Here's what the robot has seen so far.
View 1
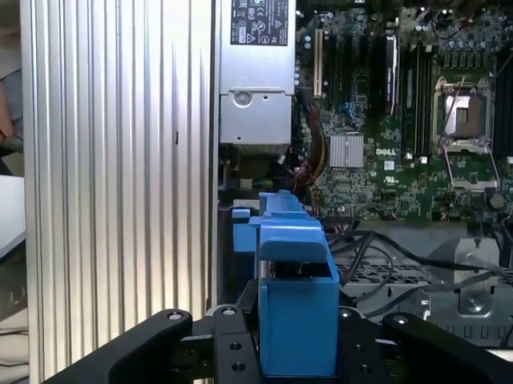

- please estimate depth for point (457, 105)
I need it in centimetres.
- 41.6 cm.
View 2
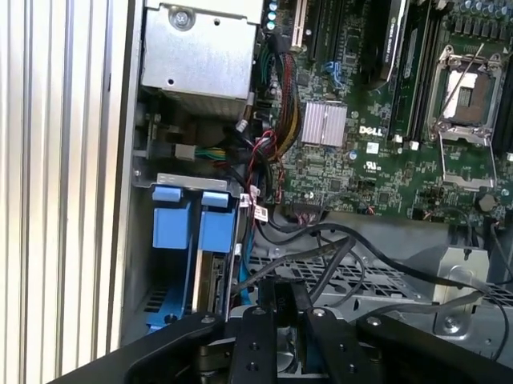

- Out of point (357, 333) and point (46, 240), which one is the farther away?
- Point (46, 240).
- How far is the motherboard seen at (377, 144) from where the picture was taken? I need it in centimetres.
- 34.4 cm.
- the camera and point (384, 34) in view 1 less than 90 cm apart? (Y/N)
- Y.
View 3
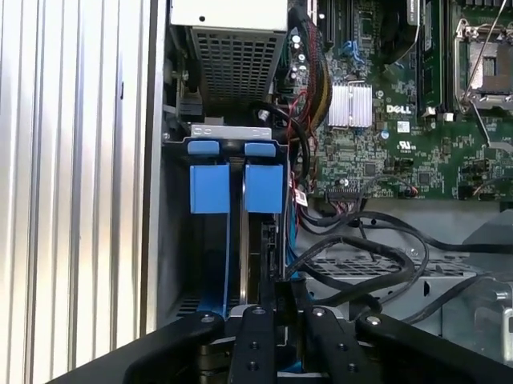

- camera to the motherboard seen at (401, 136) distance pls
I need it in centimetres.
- 32.3 cm.
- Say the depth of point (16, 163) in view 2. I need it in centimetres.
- 33.1 cm.
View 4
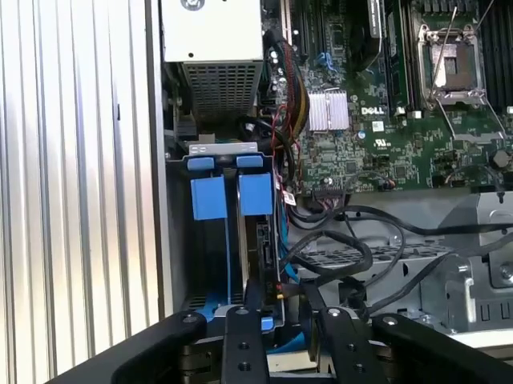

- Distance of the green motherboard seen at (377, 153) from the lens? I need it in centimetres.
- 35.5 cm.
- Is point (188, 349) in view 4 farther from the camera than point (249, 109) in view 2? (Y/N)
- N.
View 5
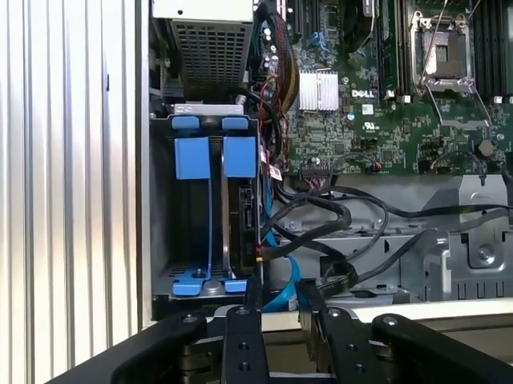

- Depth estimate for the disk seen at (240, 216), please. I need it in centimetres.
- 20.7 cm.
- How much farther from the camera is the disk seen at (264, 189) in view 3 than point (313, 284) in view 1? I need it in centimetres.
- 7.3 cm.
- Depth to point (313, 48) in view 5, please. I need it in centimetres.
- 35.2 cm.
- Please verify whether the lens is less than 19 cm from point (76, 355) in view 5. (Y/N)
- N.
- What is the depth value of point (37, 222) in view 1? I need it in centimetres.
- 44.5 cm.
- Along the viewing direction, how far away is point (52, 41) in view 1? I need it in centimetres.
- 43.7 cm.
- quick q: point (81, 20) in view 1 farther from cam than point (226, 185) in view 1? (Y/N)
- Y.
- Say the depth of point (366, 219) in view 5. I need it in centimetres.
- 36.6 cm.
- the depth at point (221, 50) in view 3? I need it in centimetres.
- 18.7 cm.
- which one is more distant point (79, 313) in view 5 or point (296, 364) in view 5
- Point (79, 313) in view 5.
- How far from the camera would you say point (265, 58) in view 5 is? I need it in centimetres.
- 34.0 cm.
